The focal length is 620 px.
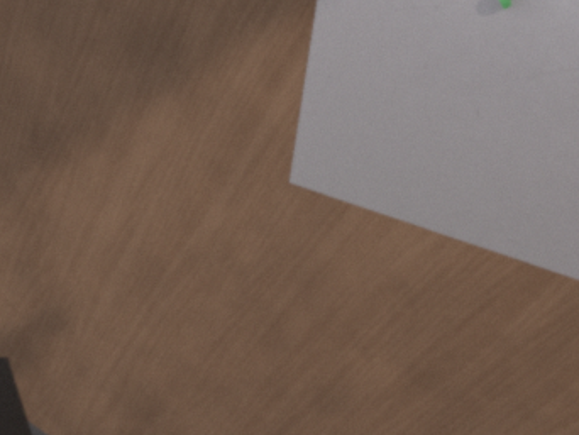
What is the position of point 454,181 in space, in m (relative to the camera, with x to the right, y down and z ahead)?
(0.097, -0.021, 0.359)

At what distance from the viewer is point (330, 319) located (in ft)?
1.435

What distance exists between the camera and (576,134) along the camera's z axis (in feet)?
1.054

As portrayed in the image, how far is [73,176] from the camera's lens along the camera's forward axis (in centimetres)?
47.4

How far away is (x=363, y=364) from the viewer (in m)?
0.444

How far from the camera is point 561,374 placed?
1.255 ft

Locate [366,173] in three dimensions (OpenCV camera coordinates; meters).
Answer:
(0.047, -0.026, 0.379)

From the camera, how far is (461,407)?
42.5 cm

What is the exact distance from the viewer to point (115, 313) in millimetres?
521

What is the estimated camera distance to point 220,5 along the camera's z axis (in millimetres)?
374

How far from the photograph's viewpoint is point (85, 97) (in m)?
0.439

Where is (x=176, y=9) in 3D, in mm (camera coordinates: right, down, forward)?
(-63, -119, 386)
